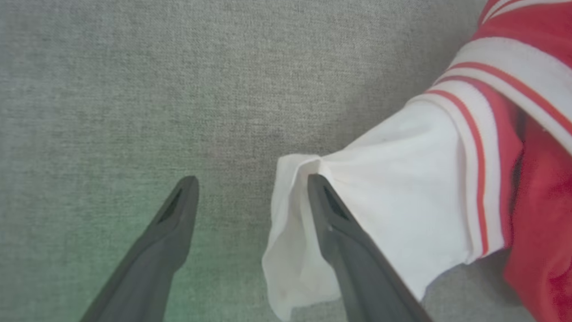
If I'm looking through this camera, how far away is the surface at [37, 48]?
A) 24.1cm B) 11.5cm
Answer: B) 11.5cm
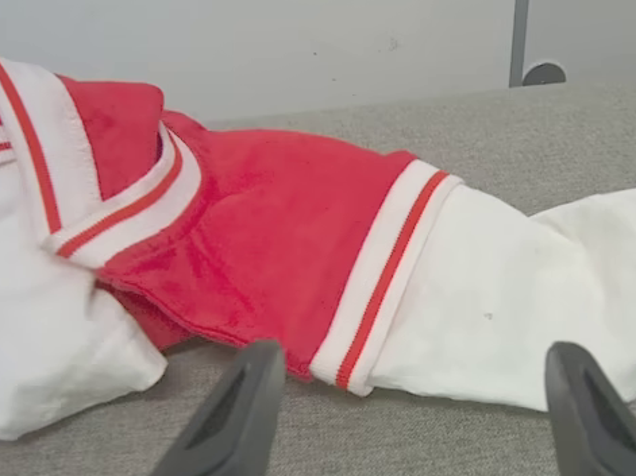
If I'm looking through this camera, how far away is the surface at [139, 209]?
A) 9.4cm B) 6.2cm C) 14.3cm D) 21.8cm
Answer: D) 21.8cm
